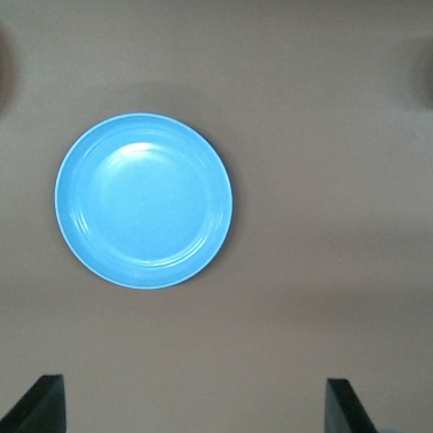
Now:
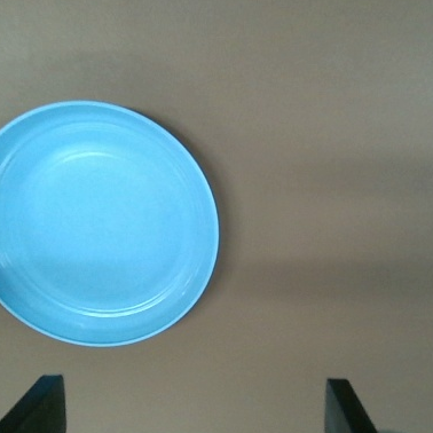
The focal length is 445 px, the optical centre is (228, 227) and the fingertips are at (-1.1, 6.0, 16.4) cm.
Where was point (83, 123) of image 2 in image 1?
[141, 129]
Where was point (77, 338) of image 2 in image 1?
[128, 283]
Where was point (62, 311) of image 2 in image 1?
[117, 264]
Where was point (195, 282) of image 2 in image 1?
[212, 245]
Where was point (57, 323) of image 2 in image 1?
[114, 273]
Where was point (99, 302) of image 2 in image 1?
[144, 258]
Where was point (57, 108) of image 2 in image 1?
[125, 117]
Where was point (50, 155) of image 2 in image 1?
[117, 150]
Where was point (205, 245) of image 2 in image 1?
[221, 218]
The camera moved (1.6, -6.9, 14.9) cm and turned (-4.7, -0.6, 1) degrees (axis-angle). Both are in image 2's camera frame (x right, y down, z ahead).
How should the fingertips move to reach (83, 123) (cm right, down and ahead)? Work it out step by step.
Same point in image 1: (141, 129)
Lens distortion: small
Corrected for the turn = (141, 129) rotated by (4.7, 0.6, -1) degrees = (142, 92)
Parallax in x = 142 - 83 = 59 px
Pixels from centre = 142 - 228 = -86 px
Depth = (focal length * move right - pixels from centre * move ahead) / parallax = (445 * 1.6 - (-86) * 14.9) / 59 = (712 - (-1281.4)) / 59 = 1993.4 / 59 = 33.8 cm
Right of the camera ~ -11.1 cm
Down from the camera ~ -8.0 cm
Offset = (right, down, depth) - fingertips = (-11.1, -8.0, 33.8) - (-1.1, 6.0, 16.4) = (-10.0, -14.0, 17.4) cm
Would closing now pinch that exact spot? no
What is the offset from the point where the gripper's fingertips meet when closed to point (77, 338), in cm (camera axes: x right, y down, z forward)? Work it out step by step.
Same point in image 1: (128, 283)
Lens distortion: small
Corrected for the turn = (128, 283) rotated by (4.7, 0.6, -1) degrees = (134, 248)
Parallax in y = 248 - 338 = -90 px
Pixels from centre = 248 - 227 = 21 px
Depth = (focal length * move down - pixels from centre * move ahead) / parallax = (445 * (-6.9) - 21 * 14.9) / (-90) = (-3070.5 - 312.9) / (-90) = -3383.4 / (-90) = 37.6 cm
Right of the camera = (x - centre x) * depth / focal length = (77 - 228) * 37.6 / 445 = -12.8 cm
Down from the camera = (y - centre y) * depth / focal length = (338 - 227) * 37.6 / 445 = 9.4 cm
Offset = (right, down, depth) - fingertips = (-12.8, 9.4, 37.6) - (-1.1, 6.0, 16.4) = (-11.7, 3.4, 21.2) cm
Would closing now pinch that exact spot? no
